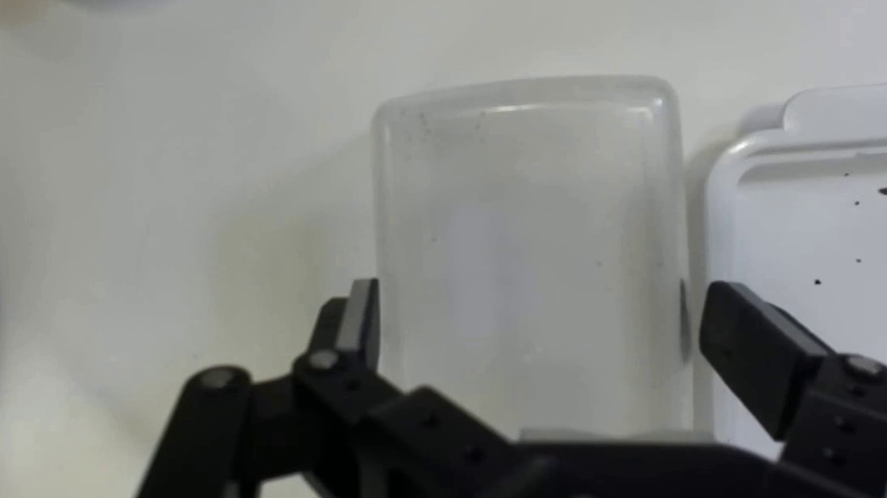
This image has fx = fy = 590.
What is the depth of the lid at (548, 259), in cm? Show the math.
Actual size ≈ 11.0 cm
Endpoints: (378, 268), (685, 252)
Apparent size = √((685 − 378)² + (268 − 252)²) = 307 px
Depth = focal length × actual size ÷ apparent size = 590 × 11.0 ÷ 307 = 21.1 cm
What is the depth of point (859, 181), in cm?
18.7
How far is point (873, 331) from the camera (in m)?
0.195
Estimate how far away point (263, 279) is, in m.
0.236
